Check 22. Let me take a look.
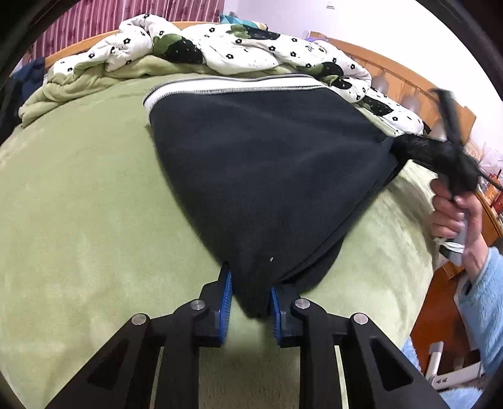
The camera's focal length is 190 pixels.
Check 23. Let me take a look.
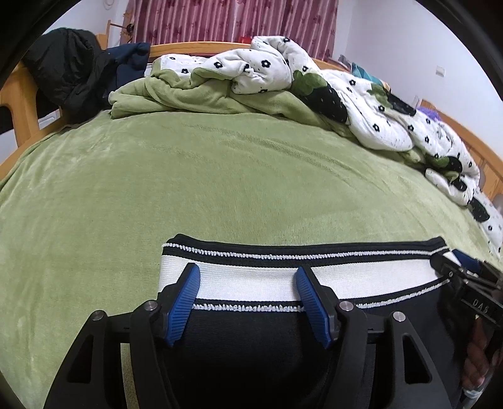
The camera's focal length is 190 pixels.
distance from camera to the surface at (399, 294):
111 millimeters.
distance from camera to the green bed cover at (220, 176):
251 millimeters.
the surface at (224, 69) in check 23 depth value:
397 millimeters.
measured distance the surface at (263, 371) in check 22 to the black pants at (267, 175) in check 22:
132 millimeters.
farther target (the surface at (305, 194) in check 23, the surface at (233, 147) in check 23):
The surface at (233, 147) in check 23.
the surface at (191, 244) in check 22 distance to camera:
133 millimeters.
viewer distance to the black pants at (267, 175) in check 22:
141 millimeters.
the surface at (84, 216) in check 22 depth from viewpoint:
127 millimeters.
